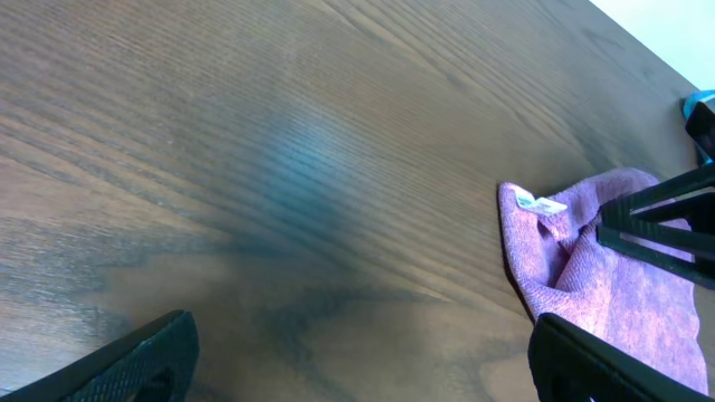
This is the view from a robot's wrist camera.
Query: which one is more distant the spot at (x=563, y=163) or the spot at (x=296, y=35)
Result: the spot at (x=563, y=163)
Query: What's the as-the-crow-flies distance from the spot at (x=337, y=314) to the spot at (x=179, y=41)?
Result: 171 mm
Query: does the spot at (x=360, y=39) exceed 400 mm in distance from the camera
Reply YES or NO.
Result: NO
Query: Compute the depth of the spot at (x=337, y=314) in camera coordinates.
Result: 185 mm
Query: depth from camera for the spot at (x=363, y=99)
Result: 248 mm
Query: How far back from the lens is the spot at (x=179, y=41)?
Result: 199 mm
